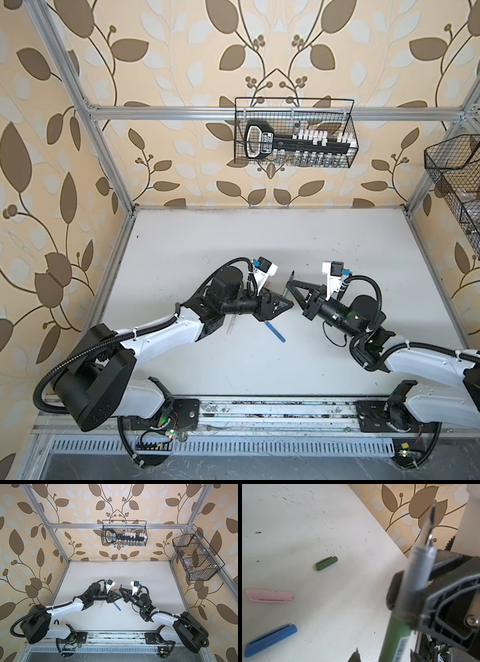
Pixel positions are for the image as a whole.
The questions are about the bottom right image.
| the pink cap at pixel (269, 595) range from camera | 23.7 centimetres |
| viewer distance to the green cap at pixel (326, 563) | 31.8 centimetres |
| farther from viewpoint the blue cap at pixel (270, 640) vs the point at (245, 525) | the point at (245, 525) |
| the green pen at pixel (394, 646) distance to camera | 5.9 centimetres |
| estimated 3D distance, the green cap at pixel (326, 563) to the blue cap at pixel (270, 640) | 16.5 centimetres |
